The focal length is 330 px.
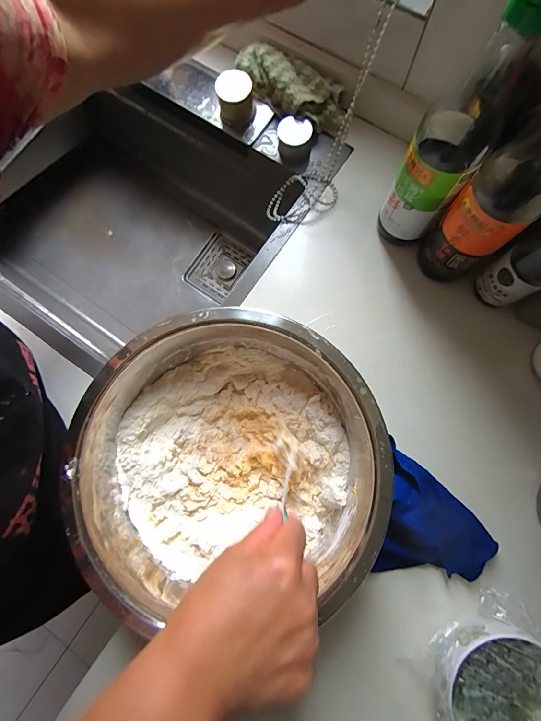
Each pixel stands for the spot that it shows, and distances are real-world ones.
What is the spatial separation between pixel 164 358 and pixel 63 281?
490mm

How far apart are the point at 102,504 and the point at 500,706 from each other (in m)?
0.409

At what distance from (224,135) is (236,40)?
14.0cm

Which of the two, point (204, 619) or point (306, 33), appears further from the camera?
point (306, 33)

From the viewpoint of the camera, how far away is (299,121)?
438mm

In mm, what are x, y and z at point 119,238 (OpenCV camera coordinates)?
(-314, -254, 682)

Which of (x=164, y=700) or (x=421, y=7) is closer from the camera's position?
(x=164, y=700)

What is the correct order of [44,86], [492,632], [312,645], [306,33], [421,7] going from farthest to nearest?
1. [306,33]
2. [421,7]
3. [492,632]
4. [44,86]
5. [312,645]

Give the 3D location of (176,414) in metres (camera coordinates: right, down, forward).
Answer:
(-0.104, 0.060, 0.363)

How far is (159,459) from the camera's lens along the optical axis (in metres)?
0.340

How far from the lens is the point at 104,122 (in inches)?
25.68

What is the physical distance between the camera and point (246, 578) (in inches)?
7.74

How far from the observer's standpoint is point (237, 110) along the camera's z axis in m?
0.446

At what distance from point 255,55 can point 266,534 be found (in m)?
0.567

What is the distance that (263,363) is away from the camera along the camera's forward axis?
36.0 cm

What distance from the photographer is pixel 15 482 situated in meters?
0.233

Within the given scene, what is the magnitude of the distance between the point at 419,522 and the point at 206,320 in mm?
295

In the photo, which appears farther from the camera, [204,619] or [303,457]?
[303,457]

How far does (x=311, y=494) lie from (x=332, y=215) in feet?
1.148

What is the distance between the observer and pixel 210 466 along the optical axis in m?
0.365

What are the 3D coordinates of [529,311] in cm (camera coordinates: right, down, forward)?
(30.1, -5.7, 38.2)

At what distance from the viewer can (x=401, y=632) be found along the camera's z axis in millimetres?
352

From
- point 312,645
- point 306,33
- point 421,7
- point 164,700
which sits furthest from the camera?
point 306,33
